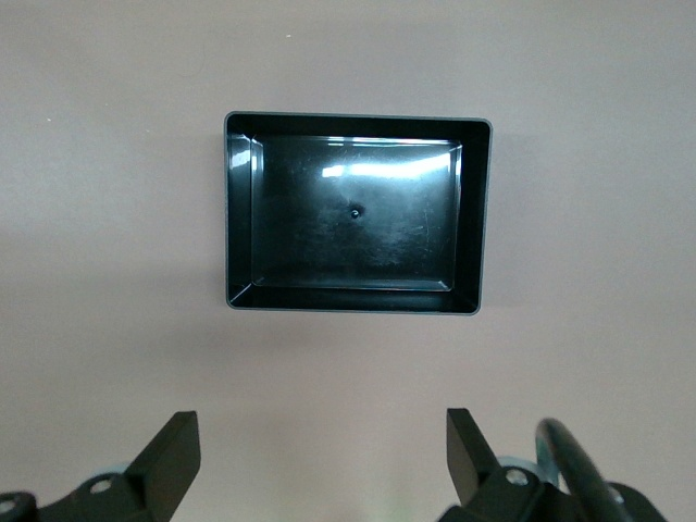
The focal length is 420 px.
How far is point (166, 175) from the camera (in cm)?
61.1
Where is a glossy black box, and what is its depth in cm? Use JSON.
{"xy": [356, 212], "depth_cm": 61.7}
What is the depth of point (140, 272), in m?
0.631
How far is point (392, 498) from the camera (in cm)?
68.1
